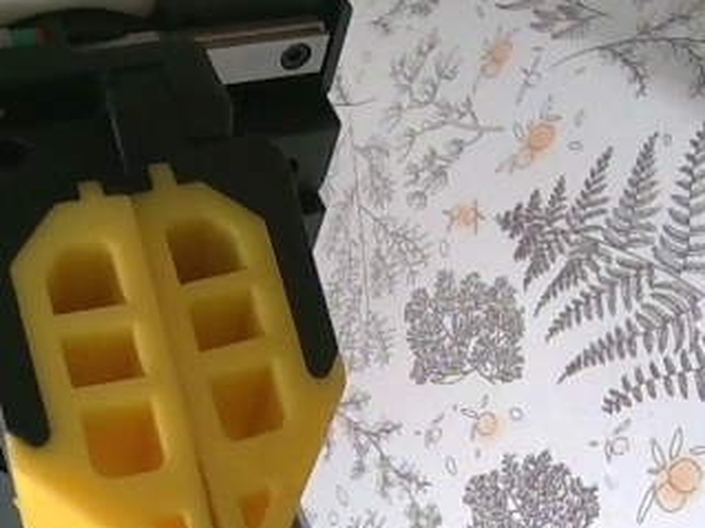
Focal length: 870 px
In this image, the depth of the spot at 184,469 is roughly 4.5 inches.
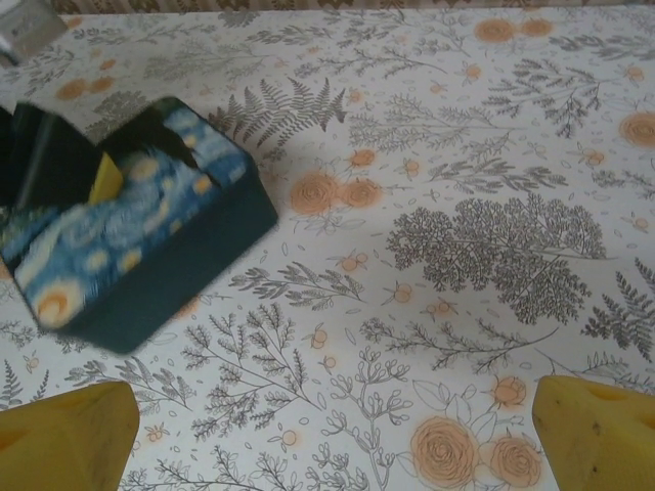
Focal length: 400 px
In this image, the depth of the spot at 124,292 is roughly 10.3 inches.
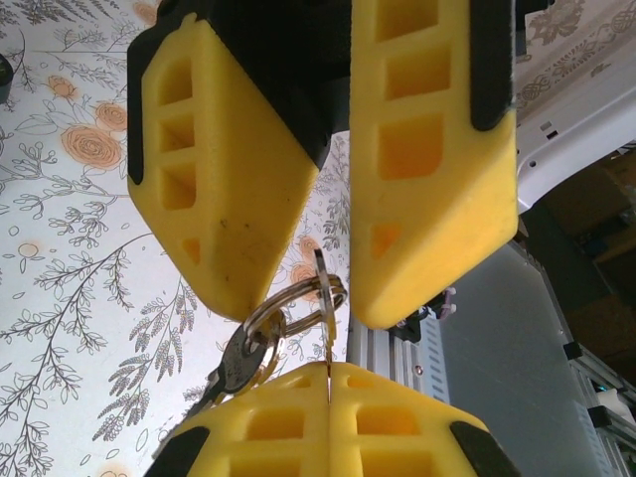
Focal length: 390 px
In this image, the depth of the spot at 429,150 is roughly 2.5 inches.
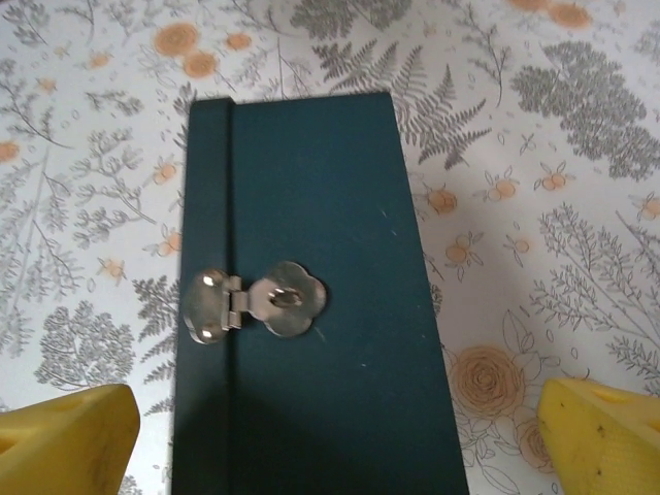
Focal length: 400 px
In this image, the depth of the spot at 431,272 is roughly 9.9 inches.
